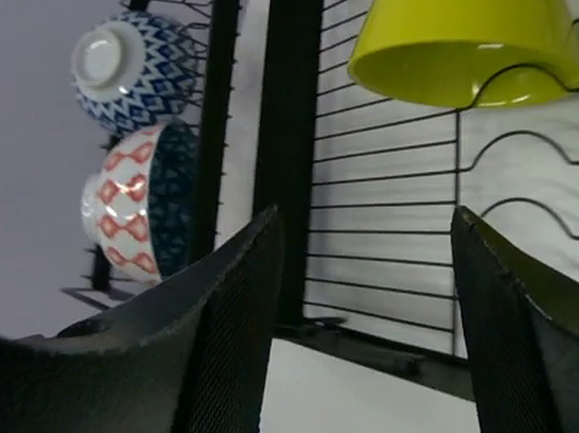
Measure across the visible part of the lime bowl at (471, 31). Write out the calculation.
True span ≈ 9.3 cm
Edge pixels: (361, 31), (575, 31)
Span in the image = 575 - 361 = 214 px
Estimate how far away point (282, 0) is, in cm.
43.9
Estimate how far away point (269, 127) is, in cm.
41.6
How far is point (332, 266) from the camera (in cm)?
41.0
